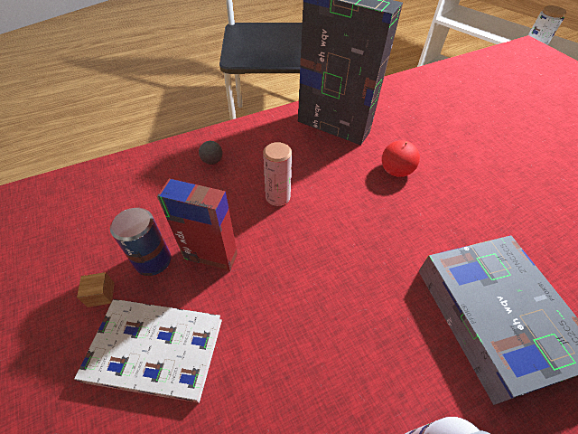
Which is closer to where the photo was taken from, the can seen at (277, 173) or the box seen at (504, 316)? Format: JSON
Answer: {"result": "box"}
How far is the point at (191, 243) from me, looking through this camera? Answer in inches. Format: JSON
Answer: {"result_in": 23.2}
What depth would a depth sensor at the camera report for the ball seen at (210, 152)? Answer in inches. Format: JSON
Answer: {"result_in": 29.9}
